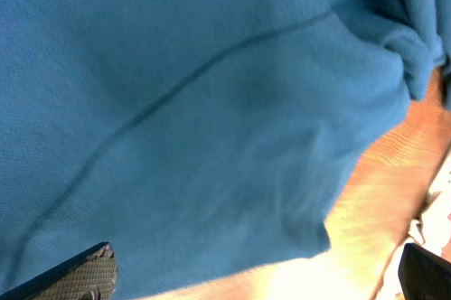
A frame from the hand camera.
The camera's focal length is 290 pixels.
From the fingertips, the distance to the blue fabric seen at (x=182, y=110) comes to 7.0 centimeters.
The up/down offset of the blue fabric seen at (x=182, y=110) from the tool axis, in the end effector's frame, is 3.3 centimeters up.
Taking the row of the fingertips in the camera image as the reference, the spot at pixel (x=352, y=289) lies below it.
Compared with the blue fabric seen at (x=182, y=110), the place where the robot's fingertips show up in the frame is lower.
